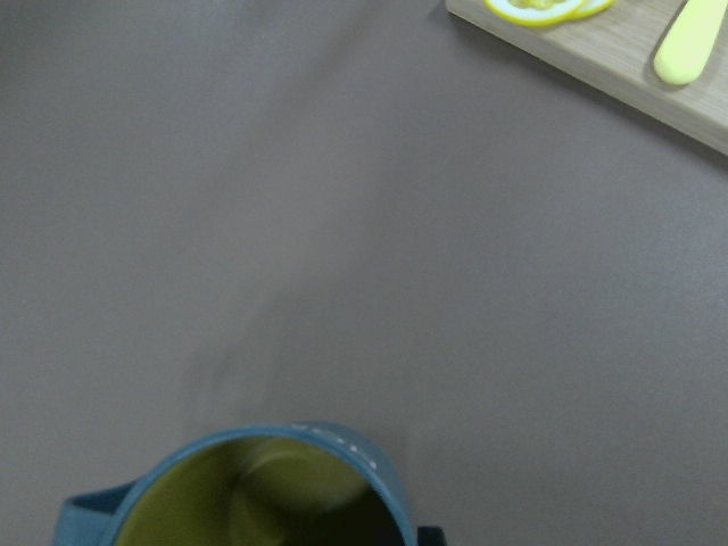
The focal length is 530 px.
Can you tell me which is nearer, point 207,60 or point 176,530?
point 176,530

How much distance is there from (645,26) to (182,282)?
0.895 feet

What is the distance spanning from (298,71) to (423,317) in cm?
16.4

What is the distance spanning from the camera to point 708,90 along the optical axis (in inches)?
9.91

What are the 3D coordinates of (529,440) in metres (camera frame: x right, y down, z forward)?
(0.073, 0.076, 0.235)

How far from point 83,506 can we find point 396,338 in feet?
0.479

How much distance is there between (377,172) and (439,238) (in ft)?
0.166

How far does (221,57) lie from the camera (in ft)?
1.047

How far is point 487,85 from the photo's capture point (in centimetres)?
28.9

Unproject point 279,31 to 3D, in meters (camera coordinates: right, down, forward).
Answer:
(-0.052, -0.146, 0.319)

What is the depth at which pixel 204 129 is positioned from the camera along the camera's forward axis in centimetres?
30.6

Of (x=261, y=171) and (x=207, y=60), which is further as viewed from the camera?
(x=207, y=60)

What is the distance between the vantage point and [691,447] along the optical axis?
0.740ft

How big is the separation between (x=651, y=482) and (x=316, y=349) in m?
0.159

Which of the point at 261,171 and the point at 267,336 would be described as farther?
the point at 261,171

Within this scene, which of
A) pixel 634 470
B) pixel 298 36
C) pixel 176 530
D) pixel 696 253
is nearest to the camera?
pixel 176 530

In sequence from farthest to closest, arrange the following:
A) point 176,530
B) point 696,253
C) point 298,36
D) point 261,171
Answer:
1. point 298,36
2. point 261,171
3. point 696,253
4. point 176,530

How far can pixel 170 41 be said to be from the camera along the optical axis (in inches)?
12.93

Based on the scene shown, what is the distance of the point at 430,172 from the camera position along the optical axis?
0.914 feet

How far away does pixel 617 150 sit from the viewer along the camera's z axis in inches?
10.54

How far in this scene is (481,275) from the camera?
259mm

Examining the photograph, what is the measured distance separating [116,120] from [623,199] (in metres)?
0.289

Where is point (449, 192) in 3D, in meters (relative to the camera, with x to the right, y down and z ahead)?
(0.044, -0.041, 0.274)
